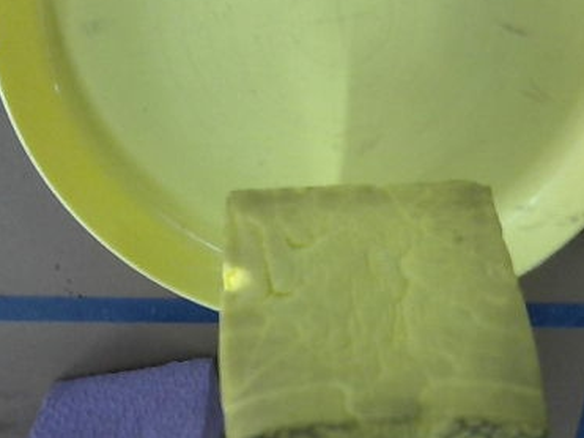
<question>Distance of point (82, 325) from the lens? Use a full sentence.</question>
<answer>By my estimate, point (82, 325) is 25.3 cm from the camera.</answer>
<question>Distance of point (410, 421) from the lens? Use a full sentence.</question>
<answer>By my estimate, point (410, 421) is 12.3 cm from the camera.</answer>
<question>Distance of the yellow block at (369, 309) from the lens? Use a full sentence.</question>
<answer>By my estimate, the yellow block at (369, 309) is 13.9 cm from the camera.</answer>
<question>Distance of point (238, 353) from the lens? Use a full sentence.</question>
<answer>By my estimate, point (238, 353) is 13.5 cm from the camera.</answer>
